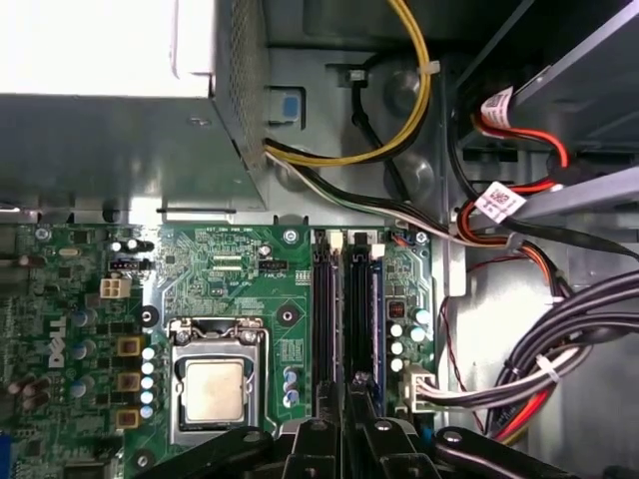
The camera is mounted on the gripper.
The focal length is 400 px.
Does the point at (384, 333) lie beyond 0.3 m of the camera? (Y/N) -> N
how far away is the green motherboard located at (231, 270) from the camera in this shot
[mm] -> 216 mm
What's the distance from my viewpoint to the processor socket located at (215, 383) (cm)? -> 20.6 cm
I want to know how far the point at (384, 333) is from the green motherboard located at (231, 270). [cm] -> 8.8 cm
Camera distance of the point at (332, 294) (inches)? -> 8.4 in
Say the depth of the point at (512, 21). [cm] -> 17.2 cm
